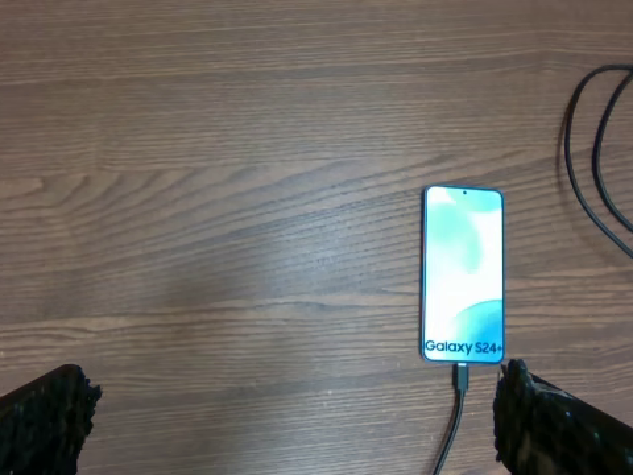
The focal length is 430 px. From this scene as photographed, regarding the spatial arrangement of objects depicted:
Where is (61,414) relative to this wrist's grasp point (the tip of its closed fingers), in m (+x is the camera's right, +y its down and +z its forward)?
(-0.046, 0.002, -0.012)

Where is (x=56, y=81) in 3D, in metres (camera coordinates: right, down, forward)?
(-0.235, -0.141, 0.374)

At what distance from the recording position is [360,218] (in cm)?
39.3

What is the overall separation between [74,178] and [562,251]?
45.3cm

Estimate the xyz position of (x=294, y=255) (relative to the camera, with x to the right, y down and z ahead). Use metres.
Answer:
(-0.020, 0.016, 0.381)

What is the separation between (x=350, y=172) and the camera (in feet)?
1.306

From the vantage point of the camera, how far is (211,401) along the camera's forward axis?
0.356 meters

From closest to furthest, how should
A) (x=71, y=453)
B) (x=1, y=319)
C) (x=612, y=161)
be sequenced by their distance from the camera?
(x=71, y=453) → (x=1, y=319) → (x=612, y=161)

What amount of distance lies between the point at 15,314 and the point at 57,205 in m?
0.097

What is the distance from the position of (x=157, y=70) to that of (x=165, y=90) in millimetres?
21

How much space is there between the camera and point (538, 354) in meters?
0.398

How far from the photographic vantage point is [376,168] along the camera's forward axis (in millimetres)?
402

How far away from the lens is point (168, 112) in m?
0.384

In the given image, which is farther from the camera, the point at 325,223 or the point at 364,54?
the point at 364,54

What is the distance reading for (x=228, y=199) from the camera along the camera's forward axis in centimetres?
38.0

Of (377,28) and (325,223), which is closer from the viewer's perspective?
(325,223)

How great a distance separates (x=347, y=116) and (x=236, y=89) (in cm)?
10.6

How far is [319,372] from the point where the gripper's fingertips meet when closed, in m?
0.288

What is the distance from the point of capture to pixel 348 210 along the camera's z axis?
39.3 centimetres

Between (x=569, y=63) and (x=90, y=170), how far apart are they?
477 mm

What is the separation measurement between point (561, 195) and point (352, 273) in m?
0.220

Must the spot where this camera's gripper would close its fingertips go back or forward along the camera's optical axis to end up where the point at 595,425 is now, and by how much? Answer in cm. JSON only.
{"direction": "back", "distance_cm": 2.5}

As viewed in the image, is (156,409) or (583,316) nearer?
(156,409)

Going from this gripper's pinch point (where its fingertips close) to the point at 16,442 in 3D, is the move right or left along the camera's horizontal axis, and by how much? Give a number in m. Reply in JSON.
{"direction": "left", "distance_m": 0.047}

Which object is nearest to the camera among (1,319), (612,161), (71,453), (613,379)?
(71,453)

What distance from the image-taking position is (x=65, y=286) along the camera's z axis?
35.2cm

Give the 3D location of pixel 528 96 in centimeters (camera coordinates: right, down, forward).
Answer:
(21.0, -14.0, 43.2)
